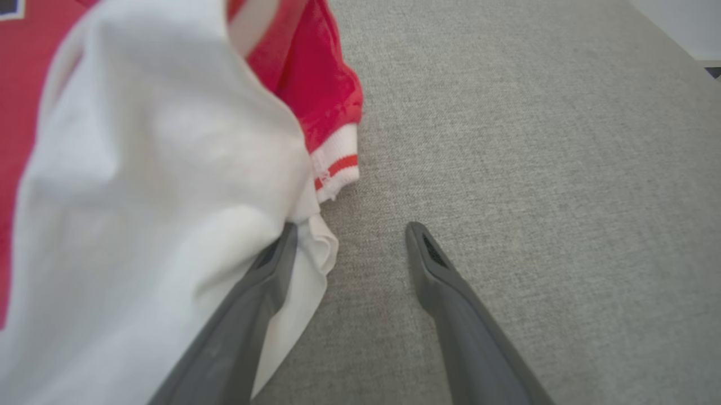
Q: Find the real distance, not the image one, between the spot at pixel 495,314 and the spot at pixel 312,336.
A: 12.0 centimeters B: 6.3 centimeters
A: B: 6.3 centimeters
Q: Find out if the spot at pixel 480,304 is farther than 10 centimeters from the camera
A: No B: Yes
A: A: No
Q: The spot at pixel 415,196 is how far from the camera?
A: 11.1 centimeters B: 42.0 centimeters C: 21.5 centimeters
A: A: 11.1 centimeters
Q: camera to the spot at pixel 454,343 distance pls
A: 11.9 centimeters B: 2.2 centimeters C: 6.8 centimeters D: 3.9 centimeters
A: C: 6.8 centimeters
